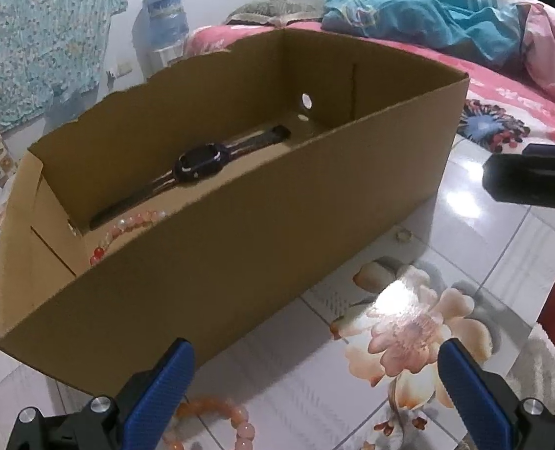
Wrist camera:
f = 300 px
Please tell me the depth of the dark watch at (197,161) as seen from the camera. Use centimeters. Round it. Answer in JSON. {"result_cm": 29}
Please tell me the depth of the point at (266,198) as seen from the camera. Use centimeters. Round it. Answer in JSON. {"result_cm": 12}
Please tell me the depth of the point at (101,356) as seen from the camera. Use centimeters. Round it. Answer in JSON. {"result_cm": 11}
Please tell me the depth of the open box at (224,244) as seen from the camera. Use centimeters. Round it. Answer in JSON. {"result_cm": 12}
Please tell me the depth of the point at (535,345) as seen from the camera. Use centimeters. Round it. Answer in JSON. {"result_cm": 15}
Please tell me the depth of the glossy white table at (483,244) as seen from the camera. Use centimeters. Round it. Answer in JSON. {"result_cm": 20}
